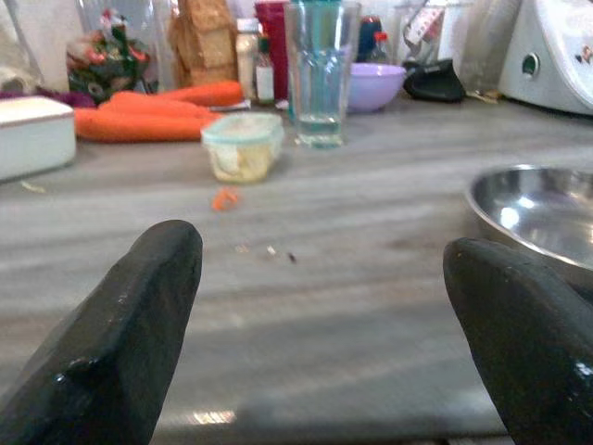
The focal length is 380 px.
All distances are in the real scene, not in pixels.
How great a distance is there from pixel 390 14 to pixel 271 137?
496 millimetres

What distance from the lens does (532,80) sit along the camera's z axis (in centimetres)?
60.3

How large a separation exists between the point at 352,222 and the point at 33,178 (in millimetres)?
318

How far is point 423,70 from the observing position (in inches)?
26.04

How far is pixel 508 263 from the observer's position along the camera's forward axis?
79 mm

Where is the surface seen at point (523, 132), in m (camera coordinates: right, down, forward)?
(0.282, -0.112, 0.468)

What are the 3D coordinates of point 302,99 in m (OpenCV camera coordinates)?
(0.004, -0.137, 0.422)

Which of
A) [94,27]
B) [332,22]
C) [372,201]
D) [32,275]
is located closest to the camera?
[32,275]

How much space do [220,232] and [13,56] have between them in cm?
67.7

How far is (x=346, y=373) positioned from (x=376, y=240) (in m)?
0.112

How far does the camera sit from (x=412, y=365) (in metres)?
0.164

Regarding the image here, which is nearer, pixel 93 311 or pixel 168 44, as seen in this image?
pixel 93 311

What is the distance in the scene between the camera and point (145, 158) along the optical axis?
414 millimetres

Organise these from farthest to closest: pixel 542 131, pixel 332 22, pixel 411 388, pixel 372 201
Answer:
pixel 542 131 > pixel 332 22 > pixel 372 201 > pixel 411 388

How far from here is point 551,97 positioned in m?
0.559

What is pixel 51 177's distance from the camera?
37.1cm

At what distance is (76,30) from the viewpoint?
26.35 inches

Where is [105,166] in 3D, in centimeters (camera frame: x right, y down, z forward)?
(-20.5, -5.8, 39.5)

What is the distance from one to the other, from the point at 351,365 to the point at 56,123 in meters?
0.362

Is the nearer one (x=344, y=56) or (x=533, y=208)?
(x=533, y=208)

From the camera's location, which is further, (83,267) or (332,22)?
(332,22)

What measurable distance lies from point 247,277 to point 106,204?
170mm

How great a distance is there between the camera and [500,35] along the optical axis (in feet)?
2.287
